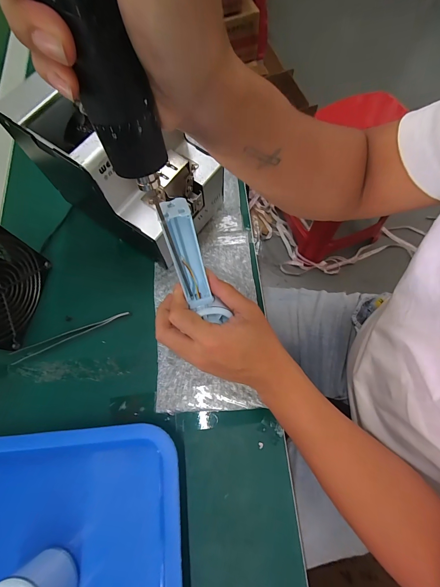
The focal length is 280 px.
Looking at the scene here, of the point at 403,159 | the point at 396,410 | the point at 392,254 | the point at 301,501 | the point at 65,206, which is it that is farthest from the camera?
the point at 392,254

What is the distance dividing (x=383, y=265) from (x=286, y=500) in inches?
42.18

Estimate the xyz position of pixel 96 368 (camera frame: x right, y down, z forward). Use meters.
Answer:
(-0.144, 0.088, 0.328)

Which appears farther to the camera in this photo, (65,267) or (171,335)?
(65,267)

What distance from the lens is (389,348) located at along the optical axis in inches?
12.63

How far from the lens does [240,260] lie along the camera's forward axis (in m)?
0.363

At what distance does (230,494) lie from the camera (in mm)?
286

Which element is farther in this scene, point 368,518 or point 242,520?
point 242,520

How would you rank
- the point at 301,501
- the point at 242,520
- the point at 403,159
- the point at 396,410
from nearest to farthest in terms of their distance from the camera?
1. the point at 403,159
2. the point at 242,520
3. the point at 396,410
4. the point at 301,501

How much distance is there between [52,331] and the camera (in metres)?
0.342

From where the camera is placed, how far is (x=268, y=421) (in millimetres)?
306

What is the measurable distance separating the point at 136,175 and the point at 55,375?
0.274 metres

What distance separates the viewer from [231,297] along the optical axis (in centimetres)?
28.1

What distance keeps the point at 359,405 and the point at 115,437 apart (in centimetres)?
29.1

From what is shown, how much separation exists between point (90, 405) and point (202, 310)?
0.574ft

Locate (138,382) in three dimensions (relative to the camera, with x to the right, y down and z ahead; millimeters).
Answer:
(-93, 102, 321)

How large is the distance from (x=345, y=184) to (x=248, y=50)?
136.1 cm

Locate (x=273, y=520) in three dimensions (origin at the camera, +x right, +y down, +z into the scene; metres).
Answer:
(0.053, 0.224, 0.277)

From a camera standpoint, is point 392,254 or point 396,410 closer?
point 396,410

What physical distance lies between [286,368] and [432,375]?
12.8 cm

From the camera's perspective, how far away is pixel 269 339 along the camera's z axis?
275mm

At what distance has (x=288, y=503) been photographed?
0.925 feet

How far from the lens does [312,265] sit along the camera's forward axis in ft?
3.707
